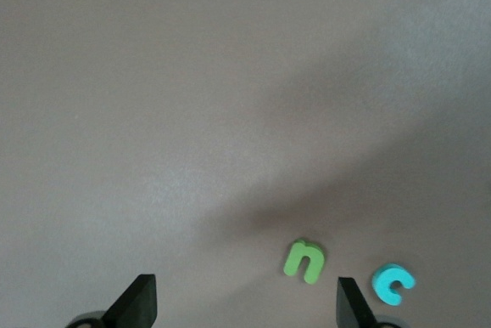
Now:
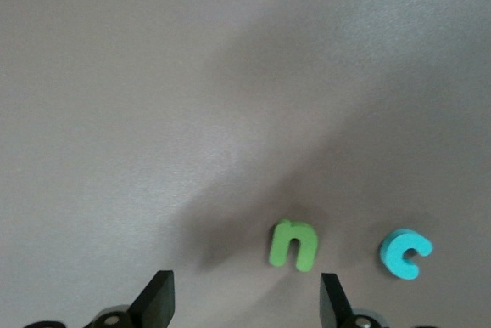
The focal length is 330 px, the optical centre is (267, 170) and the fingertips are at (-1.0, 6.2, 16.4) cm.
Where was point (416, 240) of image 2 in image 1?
[403, 275]
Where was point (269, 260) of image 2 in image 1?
[283, 269]
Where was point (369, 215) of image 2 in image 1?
[368, 248]
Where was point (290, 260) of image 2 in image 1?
[300, 273]
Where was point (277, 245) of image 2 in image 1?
[292, 259]
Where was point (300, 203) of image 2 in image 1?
[315, 228]
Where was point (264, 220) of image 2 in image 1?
[283, 237]
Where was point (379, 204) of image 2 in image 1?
[378, 241]
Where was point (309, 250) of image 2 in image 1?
[316, 267]
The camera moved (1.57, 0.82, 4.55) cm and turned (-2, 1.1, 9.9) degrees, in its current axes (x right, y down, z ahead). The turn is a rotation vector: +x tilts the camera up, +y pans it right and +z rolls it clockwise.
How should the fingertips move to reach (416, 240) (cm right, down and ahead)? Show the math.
Same point in image 1: (403, 275)
Lens distortion: small
With the camera's turn undone = (403, 275) rotated by (2, -1.1, -9.9) degrees = (409, 238)
Shift in x = 409 − 416 = -7 px, too small to triangulate
Depth ≈ 17.0 cm
Right of the camera ≈ 7.8 cm
Down from the camera ≈ 3.7 cm
Offset = (right, down, depth) − fingertips = (7.8, 3.7, 17.0) − (-1.0, 6.2, 16.4) = (8.8, -2.5, 0.6) cm
Between the fingers? no
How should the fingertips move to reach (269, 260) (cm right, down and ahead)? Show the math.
Same point in image 1: (283, 269)
Lens distortion: small
With the camera's turn undone = (283, 269) rotated by (2, -1.1, -9.9) degrees = (292, 253)
Shift in x = 292 − 269 = 23 px
Pixels from centre = 292 − 267 = 25 px
Depth = (focal length × move right − pixels from centre × move ahead) ÷ shift = (330 × 1.57 − 25 × 4.55) ÷ 23 = (518.1 − 113.75) ÷ 23 = 404.35 ÷ 23 = 17.6 cm
Right of the camera = (x − centre x) × depth ÷ focal length = (269 − 267) × 17.6 ÷ 330 = 0.1 cm
Down from the camera = (y − centre y) × depth ÷ focal length = (260 − 170) × 17.6 ÷ 330 = 4.8 cm
Offset = (right, down, depth) − fingertips = (0.1, 4.8, 17.6) − (-1.0, 6.2, 16.4) = (1.1, -1.4, 1.2) cm
Between the fingers? maybe
